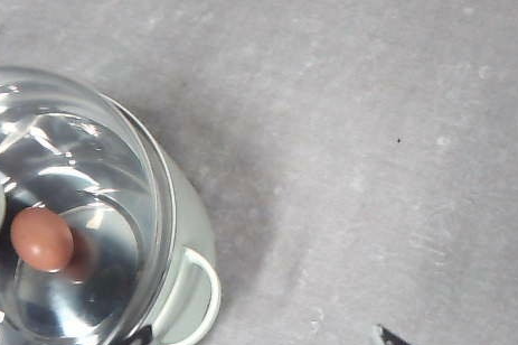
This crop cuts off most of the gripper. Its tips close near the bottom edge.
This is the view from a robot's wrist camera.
Input: To center the gripper on the pot at (190, 297), go left or right?
Output: left
Input: Figure out the distance from the fingertips to the lid at (65, 141). Give it in mm. Digits only.
Output: 308
Input: Side offset from my fingertips to the brown egg at (41, 239)? Give it in mm. Digits only. Use signs: + is left.
Output: +168
Input: Would a 330 mm advance of the TCP along its approach vector fall short of the pot at (190, 297)?
Output: Nope
Input: how far do I still have to push forward to be even with the brown egg at (41, 239)
Give it in mm. Digits only.
Output: 244
